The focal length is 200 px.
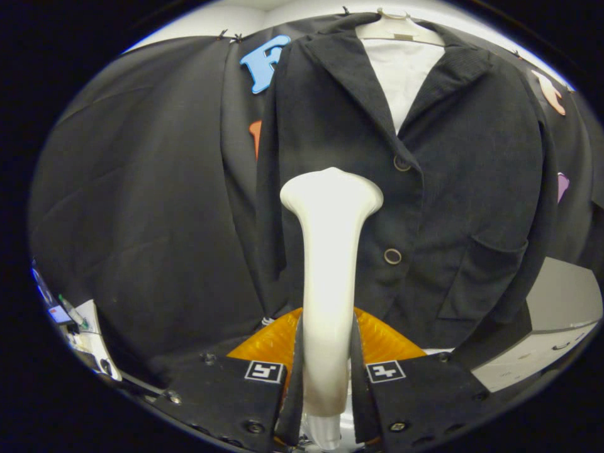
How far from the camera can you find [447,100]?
123 millimetres

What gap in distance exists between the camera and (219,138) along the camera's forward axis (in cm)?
73.3

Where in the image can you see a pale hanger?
(400, 28)

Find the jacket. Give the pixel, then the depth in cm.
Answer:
[413, 189], 18.0 cm

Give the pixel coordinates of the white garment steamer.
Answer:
(329,251)

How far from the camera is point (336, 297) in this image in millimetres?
114

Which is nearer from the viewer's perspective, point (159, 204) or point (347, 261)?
point (347, 261)

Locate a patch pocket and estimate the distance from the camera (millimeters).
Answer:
[482, 277], 170 millimeters

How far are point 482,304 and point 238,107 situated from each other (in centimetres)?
102.1

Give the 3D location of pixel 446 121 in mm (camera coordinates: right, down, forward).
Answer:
(142, -128, 140)

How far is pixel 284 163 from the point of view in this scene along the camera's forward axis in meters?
0.258

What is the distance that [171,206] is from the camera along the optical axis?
2.147 ft

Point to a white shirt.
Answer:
(403, 75)

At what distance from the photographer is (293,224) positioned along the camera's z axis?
28.0 cm

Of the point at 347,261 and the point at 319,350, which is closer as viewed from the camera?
the point at 319,350

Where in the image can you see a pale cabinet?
[551, 327]

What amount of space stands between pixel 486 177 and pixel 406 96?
5.33 inches

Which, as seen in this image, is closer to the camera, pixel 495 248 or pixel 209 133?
pixel 495 248

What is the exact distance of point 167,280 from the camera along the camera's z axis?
0.681 meters

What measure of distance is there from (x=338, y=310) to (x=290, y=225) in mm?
188

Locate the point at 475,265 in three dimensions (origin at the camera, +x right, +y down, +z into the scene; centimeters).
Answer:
(20.6, 5.5, 17.3)

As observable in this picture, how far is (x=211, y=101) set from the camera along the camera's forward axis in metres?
0.627

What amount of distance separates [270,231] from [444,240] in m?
0.254
